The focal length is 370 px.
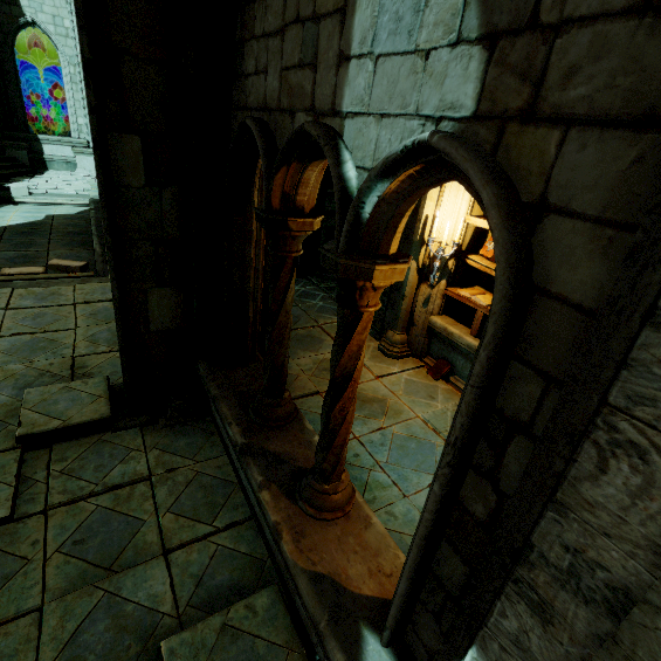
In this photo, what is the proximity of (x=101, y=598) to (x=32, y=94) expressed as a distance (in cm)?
2995

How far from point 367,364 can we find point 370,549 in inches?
141

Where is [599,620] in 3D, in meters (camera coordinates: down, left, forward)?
(0.78, -0.72, 1.02)

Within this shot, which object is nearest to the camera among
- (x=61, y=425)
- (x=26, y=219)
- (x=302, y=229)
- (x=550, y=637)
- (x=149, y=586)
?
(x=550, y=637)

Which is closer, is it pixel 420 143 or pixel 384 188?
pixel 420 143

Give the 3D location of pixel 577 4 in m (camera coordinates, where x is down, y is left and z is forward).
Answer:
(-0.86, -0.65, 0.95)

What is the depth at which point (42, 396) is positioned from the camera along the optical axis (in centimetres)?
416

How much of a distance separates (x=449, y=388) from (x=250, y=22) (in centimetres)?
495

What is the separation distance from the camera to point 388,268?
179 centimetres

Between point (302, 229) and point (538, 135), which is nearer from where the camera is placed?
point (538, 135)

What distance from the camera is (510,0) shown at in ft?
3.57

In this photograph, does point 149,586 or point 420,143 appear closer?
point 420,143

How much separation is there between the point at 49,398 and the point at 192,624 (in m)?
2.88

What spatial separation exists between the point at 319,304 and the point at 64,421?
484 cm

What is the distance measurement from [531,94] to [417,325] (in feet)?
16.6

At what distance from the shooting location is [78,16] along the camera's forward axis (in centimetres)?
260

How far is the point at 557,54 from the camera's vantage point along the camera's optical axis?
100 cm

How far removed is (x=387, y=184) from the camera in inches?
62.5

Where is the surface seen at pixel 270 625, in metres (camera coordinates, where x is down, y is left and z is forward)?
(1.96, 0.39, 2.58)

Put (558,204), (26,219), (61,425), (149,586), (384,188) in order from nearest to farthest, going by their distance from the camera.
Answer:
(558,204)
(384,188)
(149,586)
(61,425)
(26,219)

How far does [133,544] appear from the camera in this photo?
10.1ft

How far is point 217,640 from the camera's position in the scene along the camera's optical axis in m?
2.47

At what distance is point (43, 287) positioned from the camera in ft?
22.4
